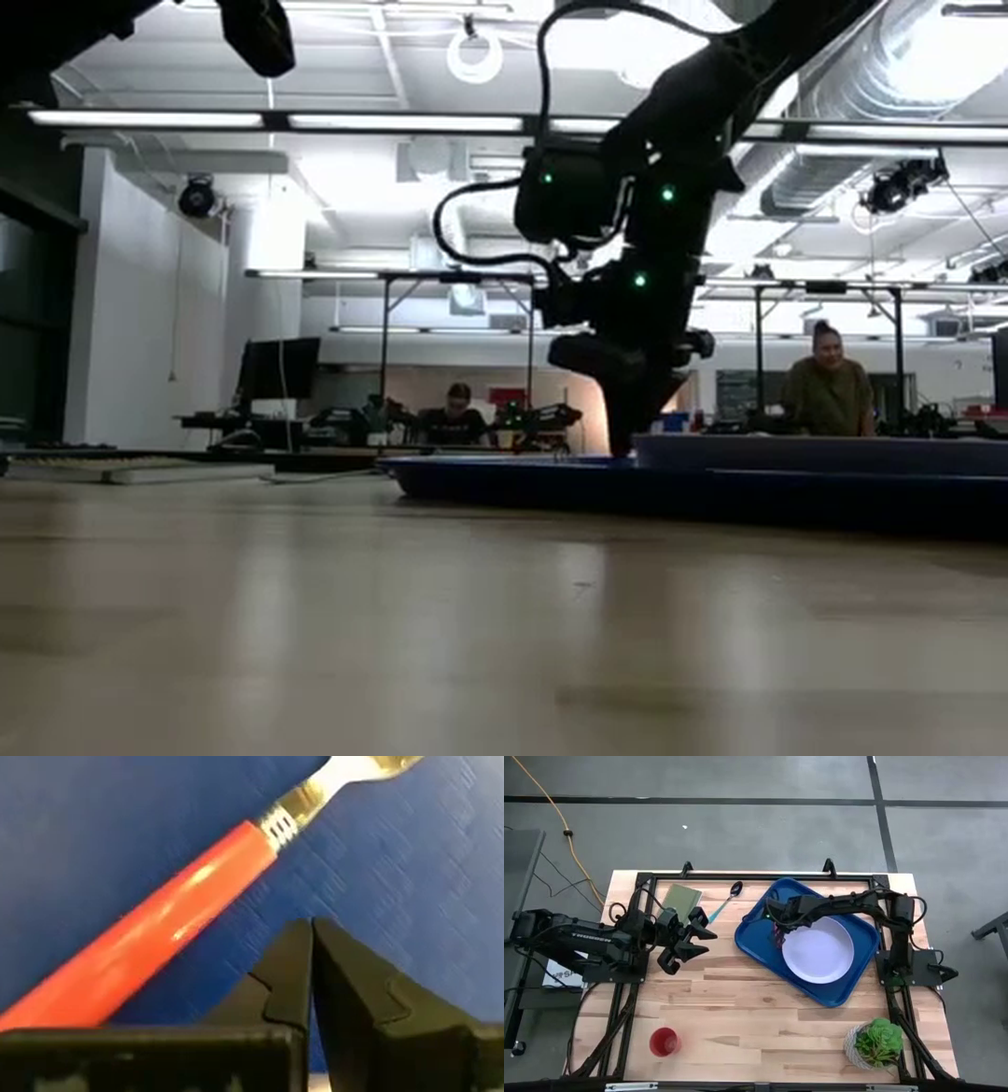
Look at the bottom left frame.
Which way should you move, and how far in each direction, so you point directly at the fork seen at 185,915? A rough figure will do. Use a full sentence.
To aim the arm at the fork seen at 185,915, jog it 32 millimetres to the left and 4 millimetres up.
